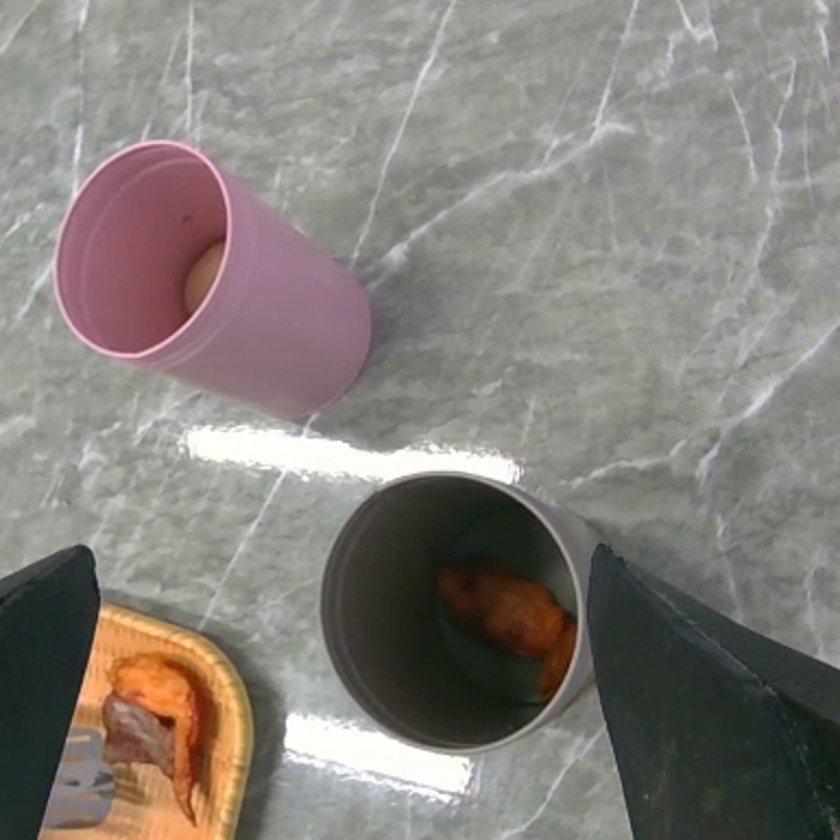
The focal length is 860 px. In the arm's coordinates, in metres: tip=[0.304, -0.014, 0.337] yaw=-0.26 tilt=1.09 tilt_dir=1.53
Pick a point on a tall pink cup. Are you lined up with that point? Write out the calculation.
Tall pink cup: pixel (276, 341)
Spot straight below the gripper: (613, 592)
Gap right in the image ≈ -0.146 m
Gap up in the image ≈ 0.127 m
Image right, in the arm's axes = (cos(yaw), sin(yaw)) = (cos(-0.26), sin(-0.26)) = (0.966, -0.257)
Image up, in the arm's axes = (-sin(yaw), cos(yaw)) = (0.257, 0.966)
Move = gap right × image right + gap up × image up = -0.146 × (0.966, -0.257) + 0.127 × (0.257, 0.966) = (-0.108, 0.160) m
Target = tip + move = (0.304, -0.014) + (-0.108, 0.160) = (0.196, 0.146) m
Length of the move = √((-0.108)² + 0.160²) = 0.193 m
Lined up (within 0.02 m)? 0.193 ≥ 0.02, so no
